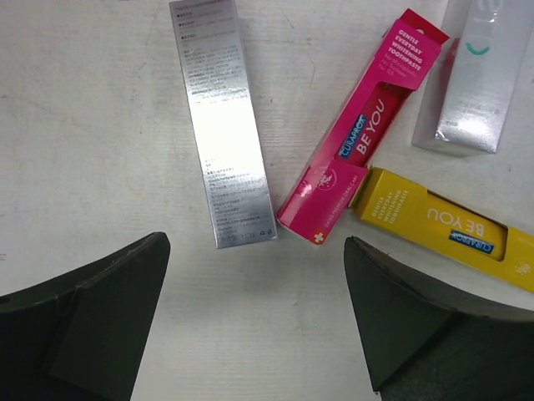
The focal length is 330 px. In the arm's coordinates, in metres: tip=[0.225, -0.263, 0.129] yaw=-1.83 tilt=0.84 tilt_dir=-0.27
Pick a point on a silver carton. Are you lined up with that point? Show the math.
Silver carton: pixel (206, 28)
Spot straight below the gripper: (258, 224)
Error right in the image ~ -0.035 m
Error up in the image ~ 0.129 m
Image right, in the arm's axes = (cos(yaw), sin(yaw)) = (cos(-1.83), sin(-1.83)) = (-0.256, -0.967)
Image up, in the arm's axes = (-sin(yaw), cos(yaw)) = (0.967, -0.256)
Move = error right * image right + error up * image up = -0.035 * (-0.256, -0.967) + 0.129 * (0.967, -0.256) = (0.134, 0.001) m
Goal = tip + move = (0.225, -0.263) + (0.134, 0.001) = (0.359, -0.262) m
Length of the move = sqrt(0.134**2 + 0.001**2) = 0.134 m
Lined up (within 0.02 m)? 0.134 >= 0.02, so no
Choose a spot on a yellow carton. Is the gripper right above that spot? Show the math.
Yellow carton: pixel (390, 200)
Spot straight below the gripper: (258, 224)
Error right in the image ~ 0.091 m
Error up in the image ~ 0.017 m
Image right, in the arm's axes = (cos(yaw), sin(yaw)) = (cos(-1.83), sin(-1.83)) = (-0.256, -0.967)
Image up, in the arm's axes = (-sin(yaw), cos(yaw)) = (0.967, -0.256)
Move = error right * image right + error up * image up = 0.091 * (-0.256, -0.967) + 0.017 * (0.967, -0.256) = (-0.007, -0.092) m
Goal = tip + move = (0.225, -0.263) + (-0.007, -0.092) = (0.218, -0.355) m
Length of the move = sqrt((-0.007)**2 + (-0.092)**2) = 0.092 m
Lined up (within 0.02 m)? 0.092 >= 0.02, so no
